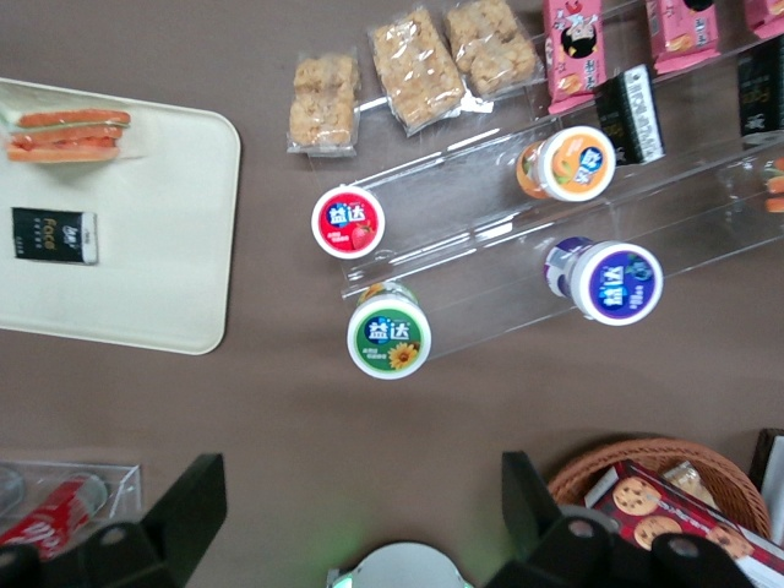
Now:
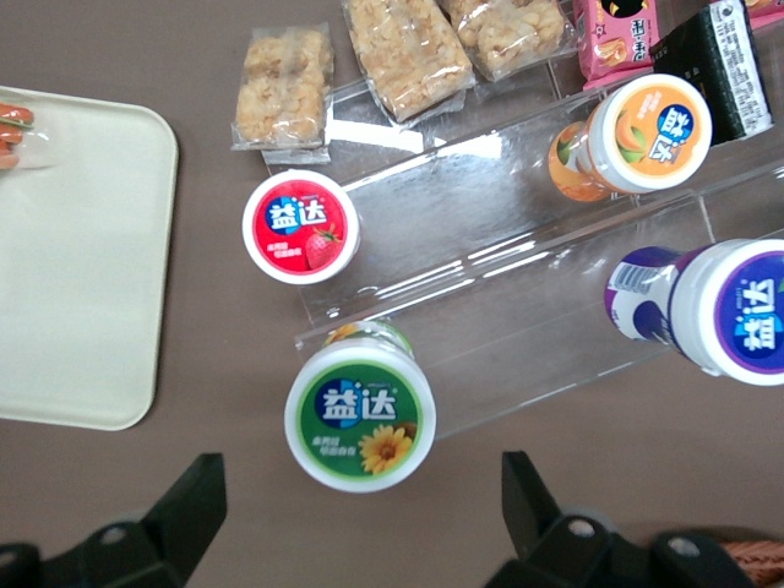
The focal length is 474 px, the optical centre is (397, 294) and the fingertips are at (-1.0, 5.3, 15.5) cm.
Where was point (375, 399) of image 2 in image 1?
[398, 328]
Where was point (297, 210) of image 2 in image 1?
[346, 211]
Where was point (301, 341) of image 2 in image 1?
[345, 293]
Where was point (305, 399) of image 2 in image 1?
[359, 328]
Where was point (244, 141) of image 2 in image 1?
[295, 145]
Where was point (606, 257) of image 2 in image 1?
[547, 243]
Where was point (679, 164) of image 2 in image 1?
[592, 185]
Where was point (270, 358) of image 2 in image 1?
[309, 304]
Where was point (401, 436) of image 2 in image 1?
[411, 349]
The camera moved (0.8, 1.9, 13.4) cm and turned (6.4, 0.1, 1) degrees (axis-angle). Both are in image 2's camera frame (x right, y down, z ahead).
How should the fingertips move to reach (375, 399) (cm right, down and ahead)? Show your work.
Match in image 1: (398, 328)
Lens distortion: small
Without the rotation = (398, 328) rotated by (-6.4, -0.1, -1) degrees = (398, 382)
Shift in x = 398 - 375 = 23 px
Pixels from centre = 398 - 397 = 1 px
Depth = (focal length * move right - pixels from centre * move ahead) / shift = (474 * 0.8 - 1 * 13.4) / 23 = (379.2 - 13.4) / 23 = 365.8 / 23 = 15.9 cm
Right of the camera = (x - centre x) * depth / focal length = (375 - 397) * 15.9 / 474 = -0.7 cm
Down from the camera = (y - centre y) * depth / focal length = (399 - 294) * 15.9 / 474 = 3.5 cm
Offset = (right, down, depth) - fingertips = (-0.7, 3.5, 15.9) - (-1.0, 5.3, 15.5) = (0.3, -1.8, 0.4) cm
Is that point where the fingertips would close? maybe
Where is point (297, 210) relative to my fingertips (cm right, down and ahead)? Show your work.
Match in image 1: (346, 211)
Lens distortion: small
Without the rotation = (346, 211) rotated by (-6.4, -0.1, -1) degrees = (345, 266)
Shift in y = 266 - 210 = 56 px
Pixels from centre = 266 - 294 = -28 px
Depth = (focal length * move down - pixels from centre * move ahead) / shift = (474 * 1.9 - (-28) * 13.4) / 56 = (900.6 - (-375.2)) / 56 = 1275.8 / 56 = 22.8 cm
Right of the camera = (x - centre x) * depth / focal length = (297 - 397) * 22.8 / 474 = -4.8 cm
Down from the camera = (y - centre y) * depth / focal length = (210 - 294) * 22.8 / 474 = -4.0 cm
Offset = (right, down, depth) - fingertips = (-4.8, -4.0, 22.8) - (-1.0, 5.3, 15.5) = (-3.8, -9.3, 7.3) cm
Is that point where the fingertips would close? no
